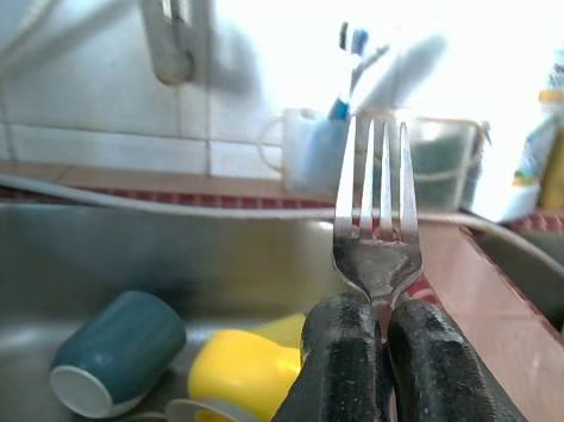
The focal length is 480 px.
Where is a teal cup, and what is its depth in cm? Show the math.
Position in the image: (112, 361)
Endpoints: (86, 325), (150, 389)
Span in pixels = √((150 - 86)² + (389 - 325)²) = 91 px
Real span ≈ 7.5 cm
Depth = focal length × real span / span in pixels = 480 × 7.5 / 91 = 39.6 cm
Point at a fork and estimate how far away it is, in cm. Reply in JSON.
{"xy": [380, 260], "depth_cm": 12.6}
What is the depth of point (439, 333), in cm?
7.9
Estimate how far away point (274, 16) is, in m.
0.448
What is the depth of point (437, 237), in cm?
43.2
